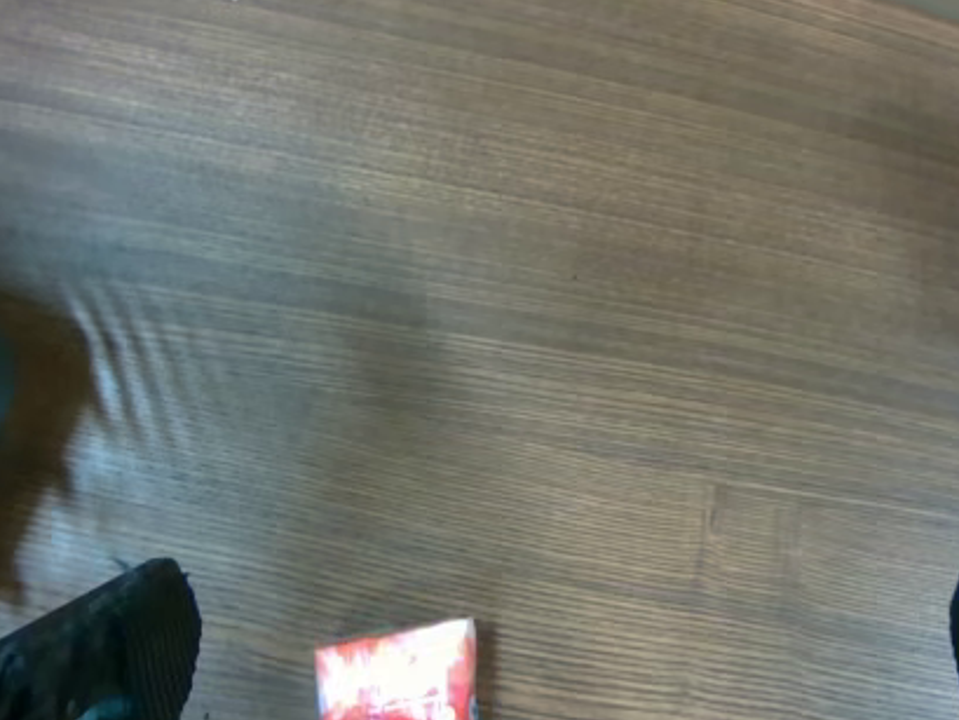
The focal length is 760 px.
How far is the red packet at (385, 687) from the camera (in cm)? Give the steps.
Real span: about 4.8 cm
Edge pixels: (320, 690), (472, 684)
Apparent span = sqrt((472 - 320)^2 + (690 - 684)^2) = 152 px
Distance from the camera = focal length * real span / apparent span = 760 * 4.8 / 152 = 24.0 cm
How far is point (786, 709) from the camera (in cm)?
28.8
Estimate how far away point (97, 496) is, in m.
0.273
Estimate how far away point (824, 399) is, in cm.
33.3
